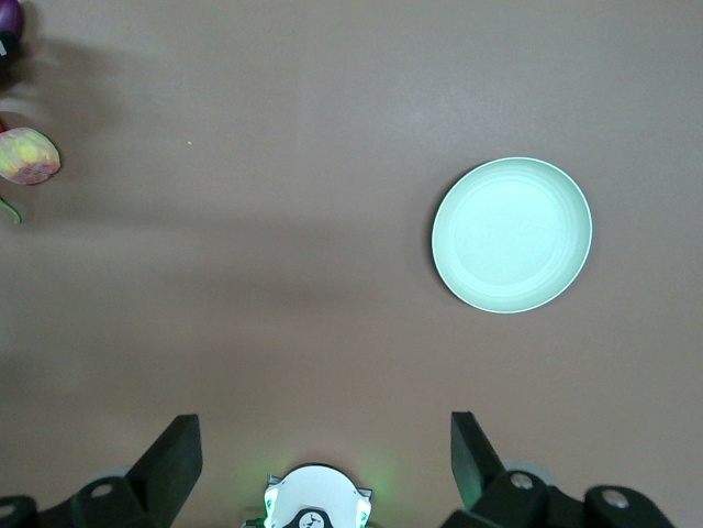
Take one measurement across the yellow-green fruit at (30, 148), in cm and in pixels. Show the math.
Actual size ≈ 7.7 cm
Edge pixels: (30, 129), (30, 185)
Size in pixels = 185 - 129 = 56 px
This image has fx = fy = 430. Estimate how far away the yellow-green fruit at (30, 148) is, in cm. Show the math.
Depth = focal length · actual size / size in pixels = 430 · 7.7 / 56 = 59.1 cm
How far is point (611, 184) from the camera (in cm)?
59.6
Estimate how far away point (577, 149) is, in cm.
58.7
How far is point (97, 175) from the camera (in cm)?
63.2
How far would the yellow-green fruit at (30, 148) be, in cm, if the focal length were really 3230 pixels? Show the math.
Depth = focal length · actual size / size in pixels = 3230 · 7.7 / 56 = 444.1 cm
